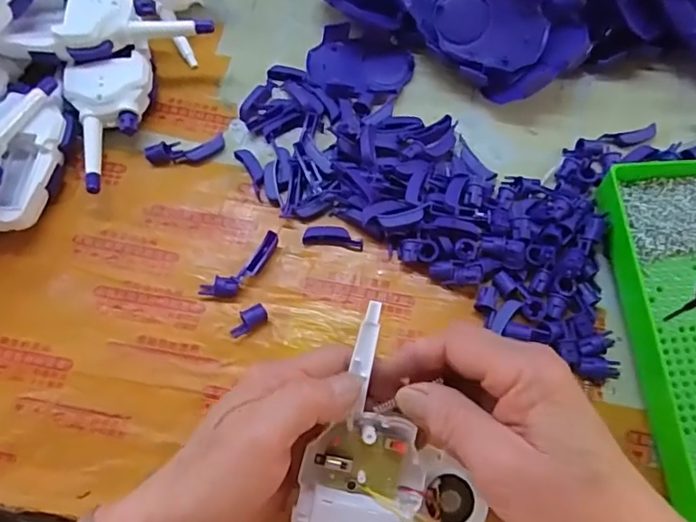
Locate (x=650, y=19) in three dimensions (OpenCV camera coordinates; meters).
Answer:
(0.240, -0.191, 0.419)

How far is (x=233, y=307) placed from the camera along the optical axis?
1.207ft

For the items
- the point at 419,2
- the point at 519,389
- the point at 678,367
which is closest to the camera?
the point at 519,389

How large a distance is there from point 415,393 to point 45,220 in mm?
310

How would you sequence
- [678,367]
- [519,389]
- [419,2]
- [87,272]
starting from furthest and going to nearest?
[419,2] > [87,272] > [678,367] > [519,389]

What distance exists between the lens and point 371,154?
0.39 m

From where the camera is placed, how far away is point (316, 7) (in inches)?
18.40

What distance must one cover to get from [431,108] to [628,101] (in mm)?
161

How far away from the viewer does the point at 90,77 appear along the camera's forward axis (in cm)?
40.1

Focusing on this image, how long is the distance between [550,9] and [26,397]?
471mm

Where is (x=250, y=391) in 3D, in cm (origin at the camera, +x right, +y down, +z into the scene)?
(-4.7, 6.2, 25.4)

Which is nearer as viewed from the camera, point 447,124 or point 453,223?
point 453,223

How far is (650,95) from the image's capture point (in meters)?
0.43

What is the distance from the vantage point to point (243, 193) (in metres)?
0.40

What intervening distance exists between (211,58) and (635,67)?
13.87 inches

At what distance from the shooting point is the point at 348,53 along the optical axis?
1.453 feet

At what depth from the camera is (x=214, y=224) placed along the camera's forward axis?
1.285ft

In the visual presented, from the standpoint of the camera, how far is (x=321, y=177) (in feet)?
1.27

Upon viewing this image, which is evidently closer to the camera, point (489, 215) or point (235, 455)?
point (235, 455)

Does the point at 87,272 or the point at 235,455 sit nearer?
the point at 235,455

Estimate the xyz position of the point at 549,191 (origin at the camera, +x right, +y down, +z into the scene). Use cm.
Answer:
(14.9, -5.1, 38.9)

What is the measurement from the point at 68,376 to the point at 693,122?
19.50 inches

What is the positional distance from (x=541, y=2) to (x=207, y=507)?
0.41 metres
